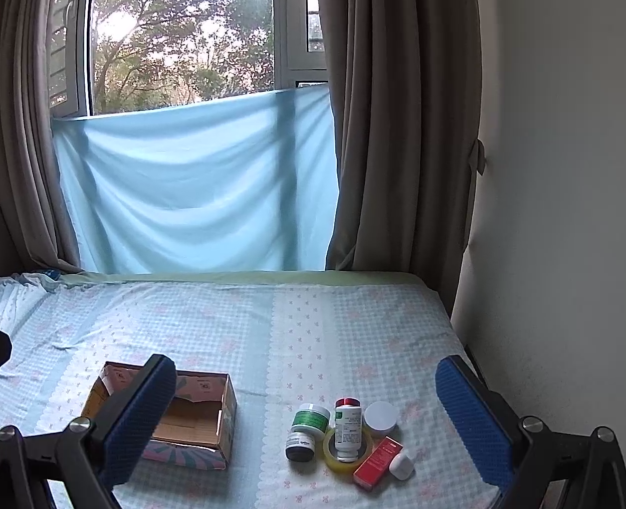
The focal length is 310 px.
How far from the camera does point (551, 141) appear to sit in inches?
21.61

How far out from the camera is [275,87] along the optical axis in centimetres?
104.8

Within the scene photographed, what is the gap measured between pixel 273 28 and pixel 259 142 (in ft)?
1.578

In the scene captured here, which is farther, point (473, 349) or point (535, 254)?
point (473, 349)

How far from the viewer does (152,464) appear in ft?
1.475

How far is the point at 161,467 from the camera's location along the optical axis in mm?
447

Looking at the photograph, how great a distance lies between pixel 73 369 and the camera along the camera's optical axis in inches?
24.86

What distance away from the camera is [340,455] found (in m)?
0.471

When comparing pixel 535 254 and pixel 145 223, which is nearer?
pixel 535 254

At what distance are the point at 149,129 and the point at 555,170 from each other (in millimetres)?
1354

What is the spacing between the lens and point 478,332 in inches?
35.80

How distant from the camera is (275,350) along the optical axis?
756 millimetres

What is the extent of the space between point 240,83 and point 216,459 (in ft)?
3.978

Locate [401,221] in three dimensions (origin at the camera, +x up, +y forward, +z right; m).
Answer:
(0.112, 1.018, 0.300)

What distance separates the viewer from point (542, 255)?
622 millimetres

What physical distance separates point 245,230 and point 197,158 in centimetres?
35.4

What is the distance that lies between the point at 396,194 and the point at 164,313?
33.01 inches

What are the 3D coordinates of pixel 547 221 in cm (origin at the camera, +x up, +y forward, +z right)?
(9.0, 59.9, 58.0)

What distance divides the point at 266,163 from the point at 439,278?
772 millimetres

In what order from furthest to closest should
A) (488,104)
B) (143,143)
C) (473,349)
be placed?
(143,143) → (473,349) → (488,104)

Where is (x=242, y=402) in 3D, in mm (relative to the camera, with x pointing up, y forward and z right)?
(-327, 614, -156)

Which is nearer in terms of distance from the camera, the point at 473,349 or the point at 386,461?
the point at 386,461

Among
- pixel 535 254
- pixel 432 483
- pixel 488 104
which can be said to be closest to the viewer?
pixel 432 483
